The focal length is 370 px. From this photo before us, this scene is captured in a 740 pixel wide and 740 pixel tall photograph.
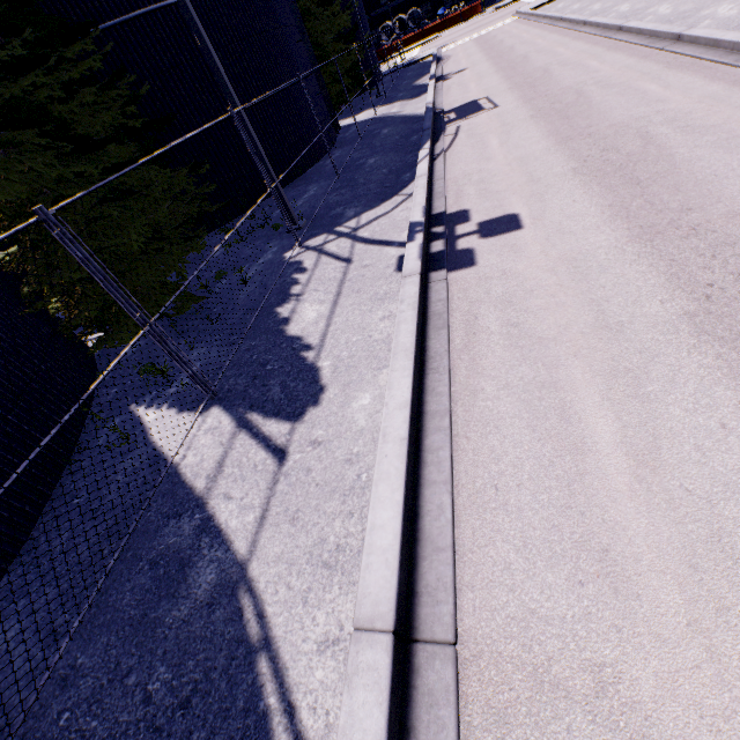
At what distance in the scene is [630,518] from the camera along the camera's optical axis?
2.89 metres

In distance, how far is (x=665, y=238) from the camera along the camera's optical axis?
16.6ft

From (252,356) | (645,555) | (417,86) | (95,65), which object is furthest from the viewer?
(417,86)

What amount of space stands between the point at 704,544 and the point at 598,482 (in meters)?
0.74

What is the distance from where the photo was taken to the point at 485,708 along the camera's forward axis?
2.43 m

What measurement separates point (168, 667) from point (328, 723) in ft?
5.50

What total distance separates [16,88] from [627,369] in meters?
10.3

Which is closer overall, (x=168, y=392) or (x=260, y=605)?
(x=260, y=605)

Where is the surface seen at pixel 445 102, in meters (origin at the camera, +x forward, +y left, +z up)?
(16.94, -3.47, 12.25)

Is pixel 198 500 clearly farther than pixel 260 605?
Yes

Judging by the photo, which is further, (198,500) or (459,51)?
(459,51)

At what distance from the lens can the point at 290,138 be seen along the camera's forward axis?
1545 centimetres

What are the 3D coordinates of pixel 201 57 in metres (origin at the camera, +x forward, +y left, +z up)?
(12.38, 5.63, 10.46)

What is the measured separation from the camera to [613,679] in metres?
2.32

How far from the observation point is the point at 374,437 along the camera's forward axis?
4648 mm

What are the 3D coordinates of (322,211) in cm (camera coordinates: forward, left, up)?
(1129, 146, 485)

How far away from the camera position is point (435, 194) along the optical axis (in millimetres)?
9039

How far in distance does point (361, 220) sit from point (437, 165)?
2.88 m

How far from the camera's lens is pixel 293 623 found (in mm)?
3414

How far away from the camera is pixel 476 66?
828 inches

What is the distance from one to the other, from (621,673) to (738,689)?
572 mm

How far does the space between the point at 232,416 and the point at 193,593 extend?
2.36m

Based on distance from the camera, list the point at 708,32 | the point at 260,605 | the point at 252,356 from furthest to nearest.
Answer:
the point at 708,32 > the point at 252,356 > the point at 260,605
